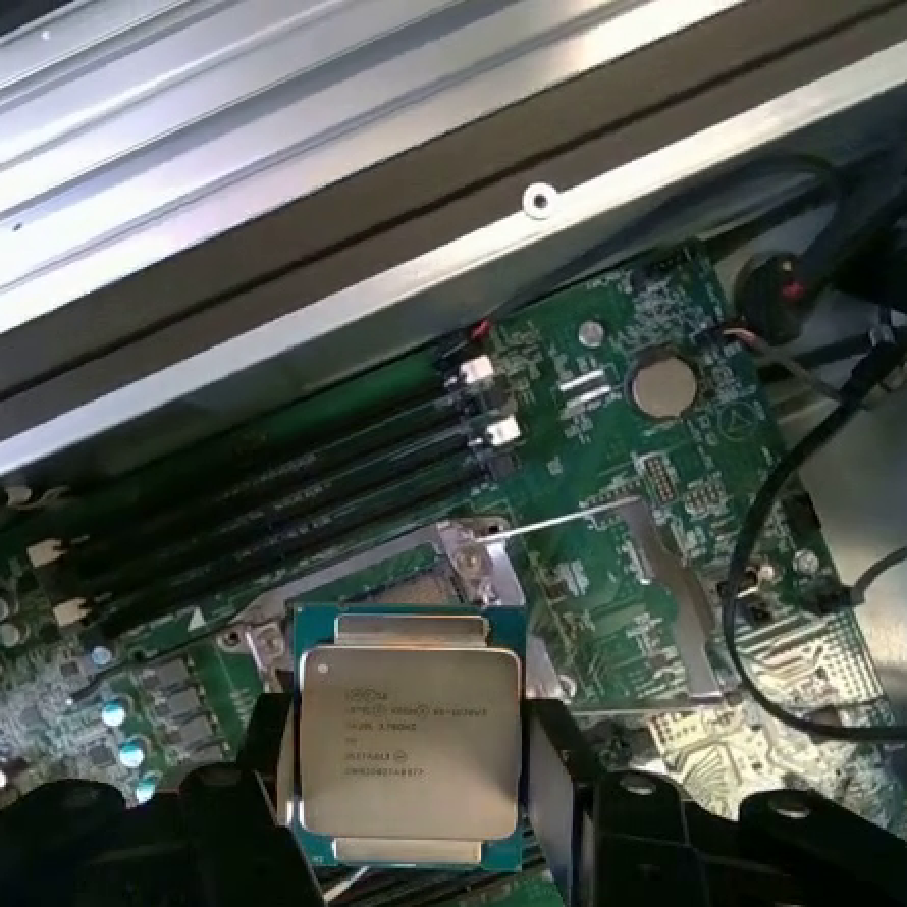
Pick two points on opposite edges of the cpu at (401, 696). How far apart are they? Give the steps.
True span ≈ 4.6 cm
Opposite edges: (398, 865), (403, 606)
Span in pixels = √((403 − 398)² + (865 − 606)²) = 259 px
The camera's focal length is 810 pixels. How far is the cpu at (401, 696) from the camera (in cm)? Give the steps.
Depth = focal length × true span ÷ span in pixels = 810 × 4.6 ÷ 259 = 14.4 cm
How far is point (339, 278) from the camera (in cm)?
11.1
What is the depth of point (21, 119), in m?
0.287
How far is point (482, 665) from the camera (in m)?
0.143
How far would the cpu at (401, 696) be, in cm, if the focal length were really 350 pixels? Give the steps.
Depth = focal length × true span ÷ span in pixels = 350 × 4.6 ÷ 259 = 6.2 cm
